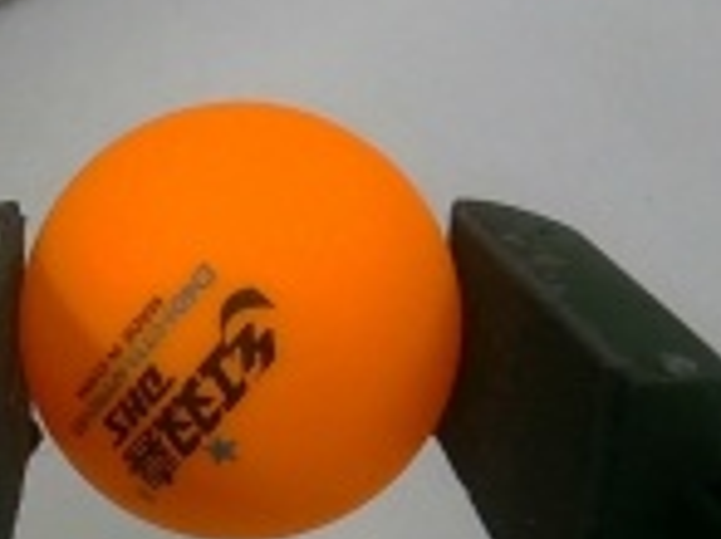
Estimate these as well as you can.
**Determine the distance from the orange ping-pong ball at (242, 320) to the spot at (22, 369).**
2.4 cm

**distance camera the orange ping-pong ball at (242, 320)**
8.7 cm

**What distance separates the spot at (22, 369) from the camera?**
9.6 cm

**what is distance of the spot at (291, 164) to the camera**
9.3 cm

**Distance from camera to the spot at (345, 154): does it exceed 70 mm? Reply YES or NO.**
YES

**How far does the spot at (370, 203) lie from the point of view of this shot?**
9.5 cm

